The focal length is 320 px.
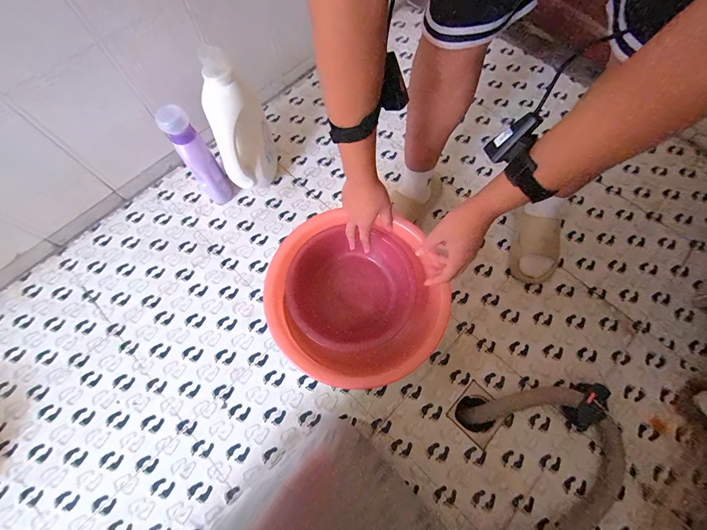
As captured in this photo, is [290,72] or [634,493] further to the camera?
[290,72]

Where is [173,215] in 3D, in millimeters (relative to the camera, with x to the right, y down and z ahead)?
(-484, -133, 857)

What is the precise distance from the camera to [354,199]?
53.1cm

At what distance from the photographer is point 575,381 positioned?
71.2 centimetres

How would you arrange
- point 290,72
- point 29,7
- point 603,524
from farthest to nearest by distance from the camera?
1. point 290,72
2. point 603,524
3. point 29,7

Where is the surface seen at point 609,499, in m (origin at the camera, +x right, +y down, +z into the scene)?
(0.508, 0.466, 0.635)

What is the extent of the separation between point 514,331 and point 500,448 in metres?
0.255

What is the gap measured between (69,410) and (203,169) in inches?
23.77

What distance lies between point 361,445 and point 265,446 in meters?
0.201

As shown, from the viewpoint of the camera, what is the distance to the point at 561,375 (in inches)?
28.19

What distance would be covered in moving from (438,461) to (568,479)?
0.262 metres

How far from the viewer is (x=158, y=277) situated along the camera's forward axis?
798 millimetres

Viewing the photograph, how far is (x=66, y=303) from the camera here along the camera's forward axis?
0.770 metres

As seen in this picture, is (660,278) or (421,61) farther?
(660,278)

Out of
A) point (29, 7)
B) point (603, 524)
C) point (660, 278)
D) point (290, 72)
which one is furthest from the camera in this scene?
point (290, 72)

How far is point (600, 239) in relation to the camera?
0.835m

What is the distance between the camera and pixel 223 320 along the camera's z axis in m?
0.763

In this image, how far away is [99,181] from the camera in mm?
793

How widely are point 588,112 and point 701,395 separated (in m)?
0.765

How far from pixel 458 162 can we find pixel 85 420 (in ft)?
3.609

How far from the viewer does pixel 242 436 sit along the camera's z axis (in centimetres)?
67.4

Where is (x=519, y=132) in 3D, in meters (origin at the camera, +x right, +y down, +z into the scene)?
(0.208, -0.166, 0.401)
